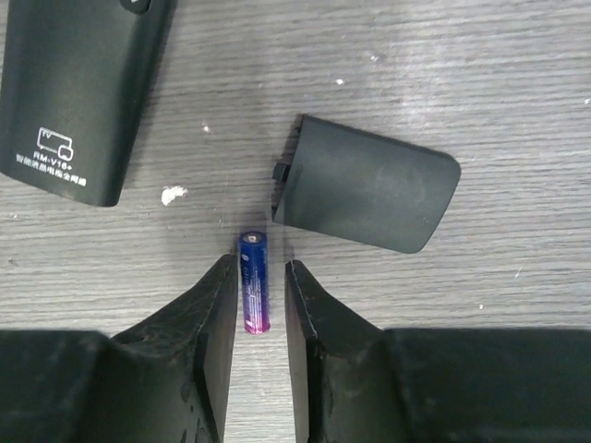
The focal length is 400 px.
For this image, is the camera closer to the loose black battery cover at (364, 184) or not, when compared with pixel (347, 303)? Yes
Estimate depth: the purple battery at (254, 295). 15.3cm
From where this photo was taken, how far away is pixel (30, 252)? 14.6cm
